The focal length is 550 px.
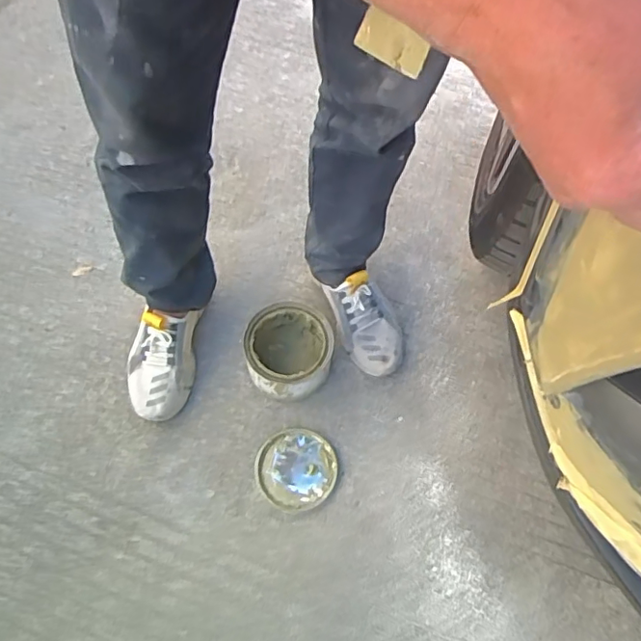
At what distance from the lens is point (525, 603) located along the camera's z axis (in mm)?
758

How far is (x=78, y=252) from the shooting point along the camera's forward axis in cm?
96.2

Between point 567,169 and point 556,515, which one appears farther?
point 556,515

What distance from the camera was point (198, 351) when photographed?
886mm

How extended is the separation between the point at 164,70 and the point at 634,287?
43.0 centimetres

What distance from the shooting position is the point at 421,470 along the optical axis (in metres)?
0.832

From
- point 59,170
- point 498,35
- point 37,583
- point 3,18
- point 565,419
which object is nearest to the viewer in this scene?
point 498,35

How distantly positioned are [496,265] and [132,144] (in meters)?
0.482

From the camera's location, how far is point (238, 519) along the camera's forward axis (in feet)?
2.607

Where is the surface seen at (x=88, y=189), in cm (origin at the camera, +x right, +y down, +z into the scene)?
(-42.9, -24.2, 101.2)

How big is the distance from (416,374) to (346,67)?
0.490 metres

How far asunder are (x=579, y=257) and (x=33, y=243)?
0.899 meters

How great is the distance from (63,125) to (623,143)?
112.9 centimetres

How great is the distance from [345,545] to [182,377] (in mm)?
347

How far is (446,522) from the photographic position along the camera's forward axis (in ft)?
2.633

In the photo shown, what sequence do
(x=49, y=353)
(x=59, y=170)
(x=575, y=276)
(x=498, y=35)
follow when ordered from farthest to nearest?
(x=59, y=170)
(x=49, y=353)
(x=575, y=276)
(x=498, y=35)

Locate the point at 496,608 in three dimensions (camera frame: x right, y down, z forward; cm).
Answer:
(24.5, 40.0, 75.6)

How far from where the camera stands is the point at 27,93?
3.586 ft

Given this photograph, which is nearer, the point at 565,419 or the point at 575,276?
the point at 575,276

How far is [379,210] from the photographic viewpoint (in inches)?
31.45

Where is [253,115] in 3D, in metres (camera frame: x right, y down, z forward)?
(-0.135, -0.412, 1.101)

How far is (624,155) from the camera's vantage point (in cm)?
18.1

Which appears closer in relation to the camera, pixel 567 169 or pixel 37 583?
pixel 567 169
